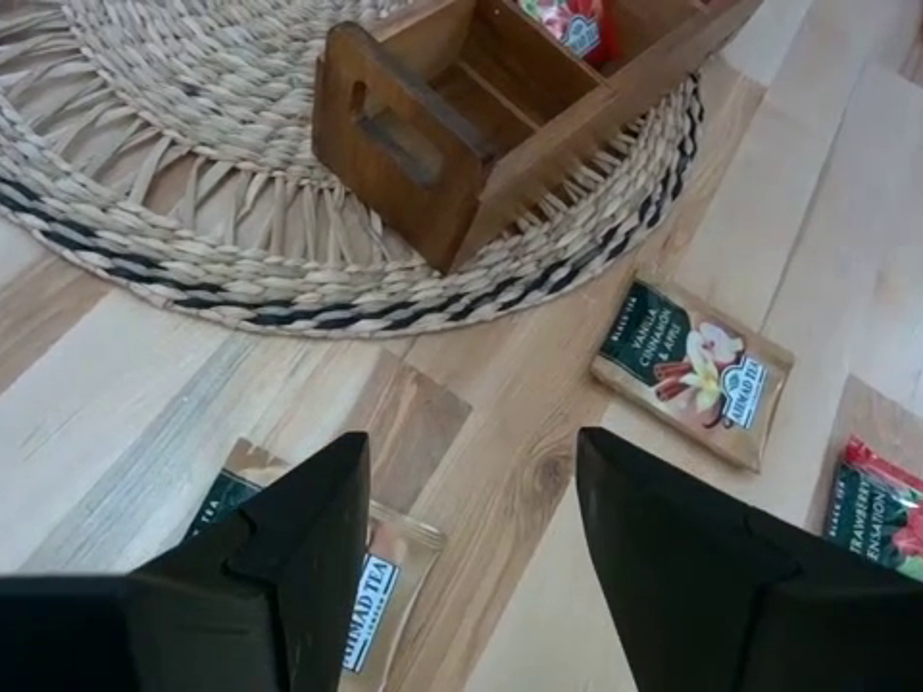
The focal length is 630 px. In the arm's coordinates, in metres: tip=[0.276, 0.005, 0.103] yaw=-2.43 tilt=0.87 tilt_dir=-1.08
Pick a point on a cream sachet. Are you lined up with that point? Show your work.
Cream sachet: at (377, 575)
Spot straight below the gripper: (374, 561)
Offset right in the picture ≈ 0.002 m
Offset up in the picture ≈ -0.004 m
Picture right, in the arm's axes = (cos(yaw), sin(yaw)) = (cos(-2.43), sin(-2.43)) = (-0.757, -0.653)
Picture up, in the arm's axes = (-sin(yaw), cos(yaw)) = (0.653, -0.757)
Move = offset right · picture right + offset up · picture up = 0.002 · (-0.757, -0.653) + (-0.004) · (0.653, -0.757) = (-0.004, 0.002) m
Goal = tip + move = (0.276, 0.005) + (-0.004, 0.002) = (0.272, 0.007) m
Distance to move = √((-0.004)² + 0.002²) = 0.004 m
Lined up (within 0.02 m)? 0.004 < 0.02, so yes
